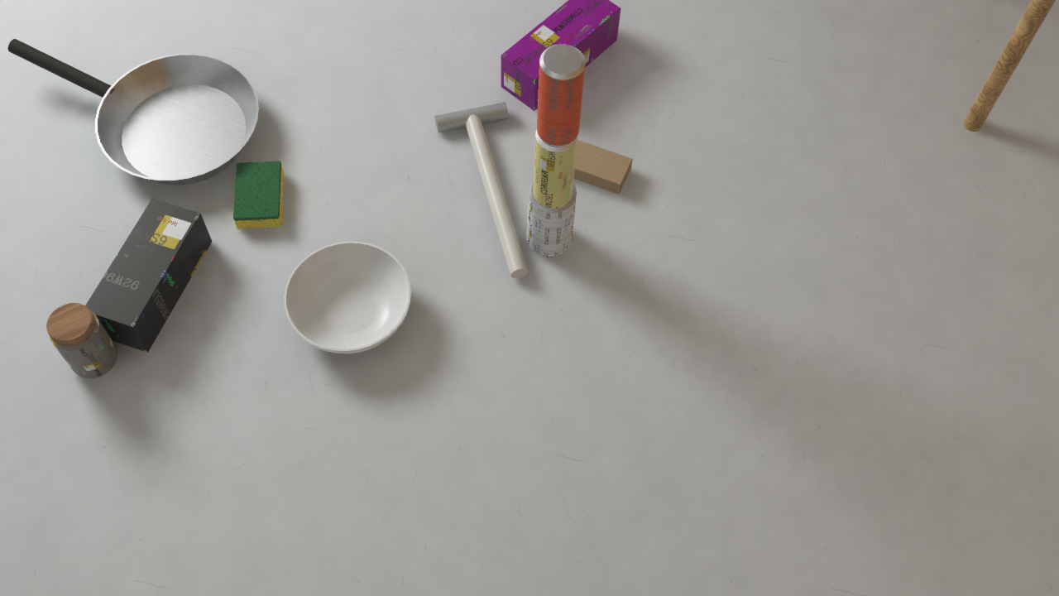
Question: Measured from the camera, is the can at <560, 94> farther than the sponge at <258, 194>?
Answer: no

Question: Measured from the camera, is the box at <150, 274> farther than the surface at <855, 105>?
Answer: no

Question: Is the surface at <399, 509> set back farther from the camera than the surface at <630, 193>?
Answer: no

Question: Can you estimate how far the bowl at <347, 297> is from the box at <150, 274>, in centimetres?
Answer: ~27cm

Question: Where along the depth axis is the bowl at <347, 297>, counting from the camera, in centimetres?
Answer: ~160cm

